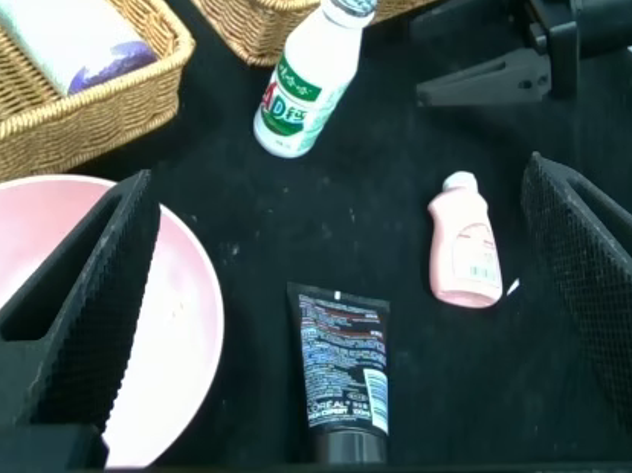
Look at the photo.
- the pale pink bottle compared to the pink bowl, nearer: the pink bowl
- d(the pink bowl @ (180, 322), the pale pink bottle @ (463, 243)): 8.5 in
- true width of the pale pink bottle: 1.9 in
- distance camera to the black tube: 11.5 in
